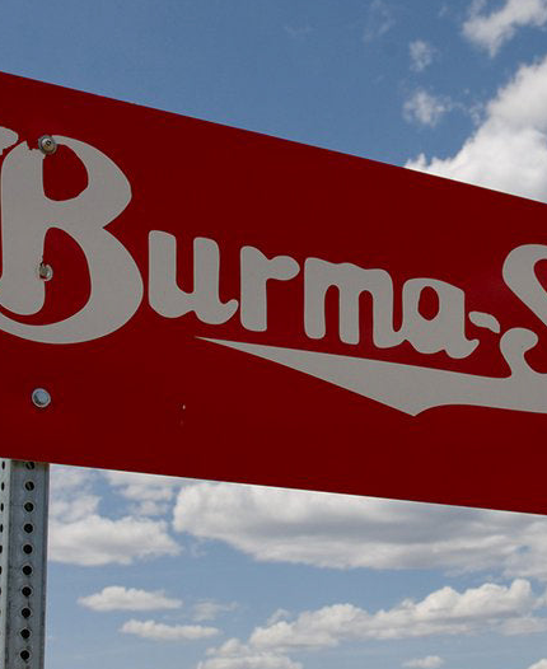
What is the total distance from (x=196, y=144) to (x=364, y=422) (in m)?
0.89

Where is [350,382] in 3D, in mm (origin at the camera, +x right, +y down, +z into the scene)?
(215, 132, 3854)

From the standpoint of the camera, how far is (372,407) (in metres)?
3.87

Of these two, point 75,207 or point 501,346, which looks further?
point 501,346

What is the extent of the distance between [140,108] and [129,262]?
1.37 ft

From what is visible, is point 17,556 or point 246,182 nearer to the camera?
point 17,556

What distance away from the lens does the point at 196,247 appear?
363cm

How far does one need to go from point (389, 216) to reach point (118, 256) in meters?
0.93

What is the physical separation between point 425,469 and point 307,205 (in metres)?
0.83

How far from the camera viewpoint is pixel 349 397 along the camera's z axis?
3.84 metres

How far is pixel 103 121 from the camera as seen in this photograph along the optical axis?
3.53m

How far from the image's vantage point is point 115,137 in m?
3.55

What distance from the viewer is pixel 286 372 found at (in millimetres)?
3733

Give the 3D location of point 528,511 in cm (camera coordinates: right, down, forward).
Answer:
(77, 53, 415)

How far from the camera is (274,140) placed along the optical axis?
383cm

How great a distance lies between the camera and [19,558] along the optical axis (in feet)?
10.4

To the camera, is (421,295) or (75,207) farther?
(421,295)

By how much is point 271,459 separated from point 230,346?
319 millimetres

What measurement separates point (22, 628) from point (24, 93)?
4.20 ft

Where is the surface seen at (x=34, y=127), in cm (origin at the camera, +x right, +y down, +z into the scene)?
(-58, -51, 341)

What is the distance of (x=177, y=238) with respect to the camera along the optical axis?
361 centimetres
